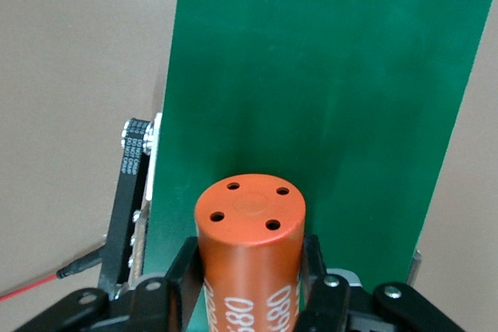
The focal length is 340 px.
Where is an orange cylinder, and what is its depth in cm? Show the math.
Position in the image: (250, 216)
Edge pixels: (200, 252), (300, 252)
Size in the image = 300 - 200 = 100 px
Physical size ≈ 3.9 cm
Depth = focal length · physical size / size in the image = 340 · 3.9 / 100 = 13.3 cm
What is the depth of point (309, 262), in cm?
13.2
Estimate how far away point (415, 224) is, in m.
0.184
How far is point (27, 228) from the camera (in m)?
0.246
